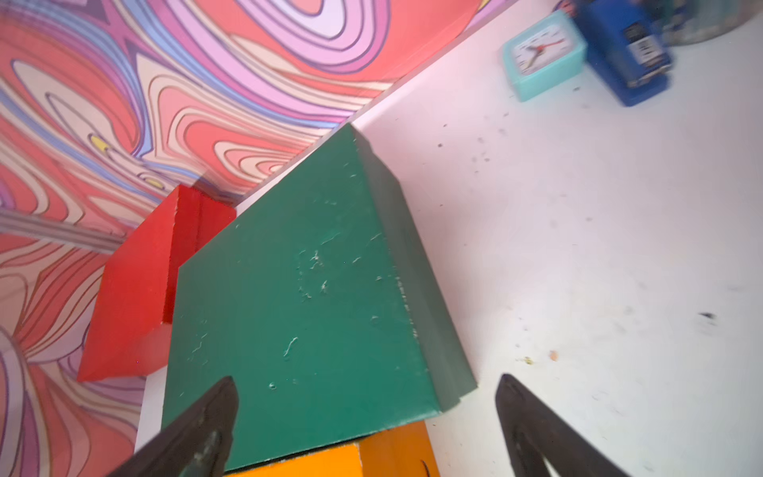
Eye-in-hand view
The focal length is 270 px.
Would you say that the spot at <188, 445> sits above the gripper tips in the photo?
No.

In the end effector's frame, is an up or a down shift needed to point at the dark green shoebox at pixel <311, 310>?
In the gripper frame, pointing straight at the dark green shoebox at pixel <311, 310> requires the gripper to move down.

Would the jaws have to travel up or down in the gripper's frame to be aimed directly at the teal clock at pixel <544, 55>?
To aim directly at the teal clock at pixel <544, 55>, the end effector must shift, in its own frame, up.

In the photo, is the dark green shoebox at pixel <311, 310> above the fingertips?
Yes.

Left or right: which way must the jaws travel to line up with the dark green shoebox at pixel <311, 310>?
Relative to the gripper, the dark green shoebox at pixel <311, 310> is on the left.

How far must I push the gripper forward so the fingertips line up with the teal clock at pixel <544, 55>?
The forward offset of the teal clock at pixel <544, 55> from the gripper's fingertips along the gripper's pointing direction is 27.1 centimeters.

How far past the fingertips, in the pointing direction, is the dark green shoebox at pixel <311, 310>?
Projected onto the approach axis, the distance from the fingertips to the dark green shoebox at pixel <311, 310> comes to 11.9 centimeters.

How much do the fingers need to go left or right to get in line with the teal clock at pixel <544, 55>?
Relative to the jaws, the side-to-side position of the teal clock at pixel <544, 55> is 18.3 centimeters right.

